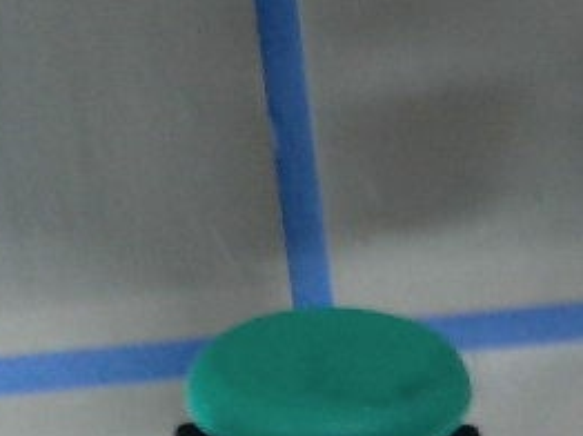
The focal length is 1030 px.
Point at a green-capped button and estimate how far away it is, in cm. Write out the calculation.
Position in the image: (308, 383)
Endpoints: (188, 385), (468, 385)
Span in the image = 468 - 188 = 280 px
Real span ≈ 4.3 cm
Distance from the camera = focal length * real span / span in the image = 1030 * 4.3 / 280 = 15.8 cm
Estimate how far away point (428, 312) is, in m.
0.252
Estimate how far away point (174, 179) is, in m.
0.250
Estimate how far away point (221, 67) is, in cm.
24.5
